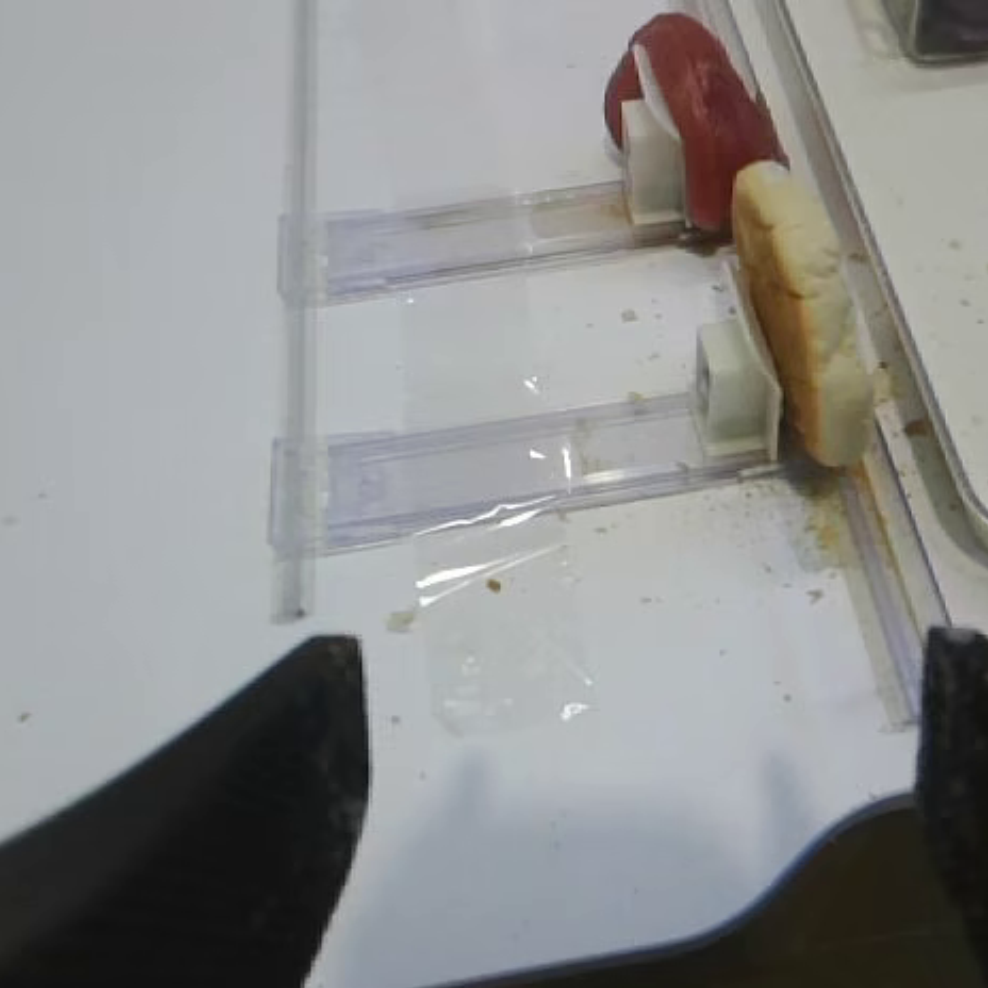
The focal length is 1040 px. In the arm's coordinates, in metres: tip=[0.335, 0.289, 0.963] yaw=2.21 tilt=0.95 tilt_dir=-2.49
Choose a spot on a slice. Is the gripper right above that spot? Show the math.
Slice: pixel (784, 233)
Going straight down, the gripper lands at: (649, 930)
Error right in the image ≈ 0.036 m
Error up in the image ≈ 0.144 m
Image right, in the arm's axes = (cos(yaw), sin(yaw)) = (cos(2.21), sin(2.21)) = (-0.597, 0.803)
Image up, in the arm's axes = (-sin(yaw), cos(yaw)) = (-0.803, -0.597)
Move = error right × image right + error up × image up = 0.036 × (-0.597, 0.803) + 0.144 × (-0.803, -0.597) = (-0.137, -0.057) m
Target = tip + move = (0.335, 0.289) + (-0.137, -0.057) = (0.198, 0.232) m
Distance to move = √((-0.137)² + (-0.057)²) = 0.148 m
Lined up (within 0.02 m)? 0.148 ≥ 0.02, so no
